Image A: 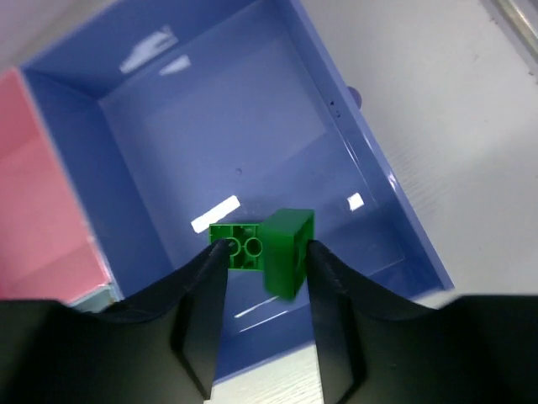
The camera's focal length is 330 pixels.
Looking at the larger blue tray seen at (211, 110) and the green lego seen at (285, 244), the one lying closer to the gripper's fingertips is the green lego.
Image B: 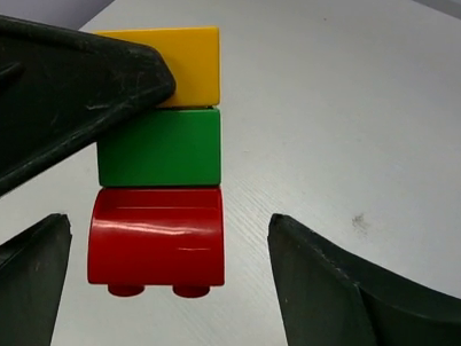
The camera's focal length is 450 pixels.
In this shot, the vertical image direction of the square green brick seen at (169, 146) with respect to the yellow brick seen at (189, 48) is down.
